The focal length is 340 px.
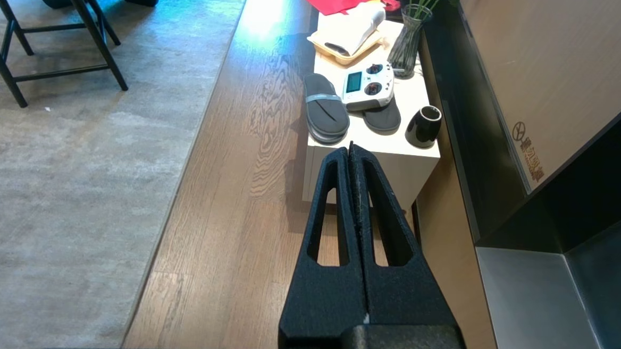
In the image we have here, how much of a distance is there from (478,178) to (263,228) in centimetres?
72.2

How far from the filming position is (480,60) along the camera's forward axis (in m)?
0.893

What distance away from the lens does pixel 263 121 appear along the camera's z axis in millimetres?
1526

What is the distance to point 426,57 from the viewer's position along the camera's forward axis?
1.256 metres

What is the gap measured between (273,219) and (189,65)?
0.968 metres

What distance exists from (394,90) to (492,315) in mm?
713

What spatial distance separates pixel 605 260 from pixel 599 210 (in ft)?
0.462

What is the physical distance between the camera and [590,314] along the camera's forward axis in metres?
0.748

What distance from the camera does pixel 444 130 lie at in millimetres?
1073

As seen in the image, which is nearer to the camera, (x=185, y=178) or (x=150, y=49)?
(x=185, y=178)

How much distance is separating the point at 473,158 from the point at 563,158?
295 millimetres

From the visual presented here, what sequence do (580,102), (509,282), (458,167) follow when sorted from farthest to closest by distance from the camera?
1. (458,167)
2. (509,282)
3. (580,102)

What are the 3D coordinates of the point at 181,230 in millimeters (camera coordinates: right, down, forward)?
(-451, 194, 1194)

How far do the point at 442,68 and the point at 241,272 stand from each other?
0.947m

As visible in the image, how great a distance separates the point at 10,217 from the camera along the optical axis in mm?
1170

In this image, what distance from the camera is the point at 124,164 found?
132.6 cm

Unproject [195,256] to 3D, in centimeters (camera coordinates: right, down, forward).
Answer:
(-38.5, 27.1, 114.5)

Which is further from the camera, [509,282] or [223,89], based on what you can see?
[223,89]

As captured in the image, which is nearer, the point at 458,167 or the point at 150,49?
the point at 458,167

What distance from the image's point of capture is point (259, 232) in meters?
1.211

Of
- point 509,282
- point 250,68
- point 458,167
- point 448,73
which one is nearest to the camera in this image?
point 509,282

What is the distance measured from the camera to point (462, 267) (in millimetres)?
890

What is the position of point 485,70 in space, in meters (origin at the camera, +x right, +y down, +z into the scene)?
(0.456, -0.272, 0.871)
